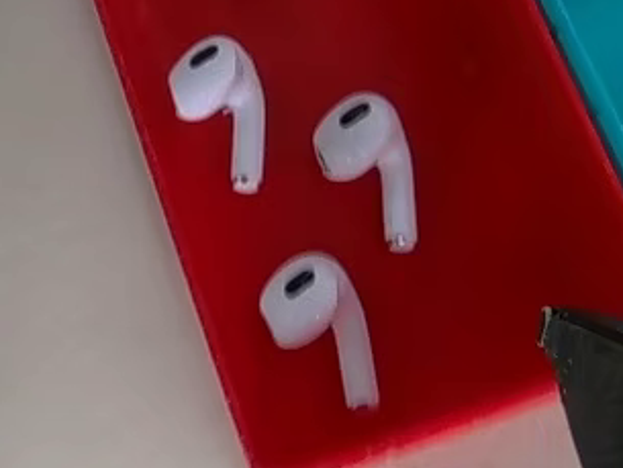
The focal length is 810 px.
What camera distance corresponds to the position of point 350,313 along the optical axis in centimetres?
16.8

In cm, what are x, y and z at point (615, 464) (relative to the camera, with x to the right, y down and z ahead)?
(3.2, 2.5, 8.8)

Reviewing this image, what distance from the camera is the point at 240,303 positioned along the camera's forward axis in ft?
0.56

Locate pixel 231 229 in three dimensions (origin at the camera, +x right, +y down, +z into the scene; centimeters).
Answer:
(-1.8, -0.1, 17.7)

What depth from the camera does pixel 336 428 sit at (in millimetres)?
165

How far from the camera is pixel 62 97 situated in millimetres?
184

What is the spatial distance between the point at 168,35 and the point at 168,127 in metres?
0.02

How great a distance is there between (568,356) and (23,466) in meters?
0.11

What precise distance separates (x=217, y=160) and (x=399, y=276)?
0.157 ft

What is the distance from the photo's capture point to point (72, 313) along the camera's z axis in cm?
17.0

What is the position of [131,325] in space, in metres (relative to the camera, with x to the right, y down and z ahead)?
(-0.039, 0.020, 0.171)

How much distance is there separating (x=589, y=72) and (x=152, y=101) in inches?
3.74

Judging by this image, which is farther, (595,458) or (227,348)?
(227,348)

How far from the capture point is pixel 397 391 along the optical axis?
16.8 centimetres

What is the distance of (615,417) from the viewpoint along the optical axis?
88 millimetres

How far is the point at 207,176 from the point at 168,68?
0.03 metres

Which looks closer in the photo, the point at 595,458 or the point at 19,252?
the point at 595,458

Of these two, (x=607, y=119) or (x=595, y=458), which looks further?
(x=607, y=119)

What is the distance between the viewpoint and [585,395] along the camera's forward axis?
0.318 ft

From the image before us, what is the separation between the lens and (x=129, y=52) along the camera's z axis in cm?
18.5

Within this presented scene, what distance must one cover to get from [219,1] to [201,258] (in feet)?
0.20
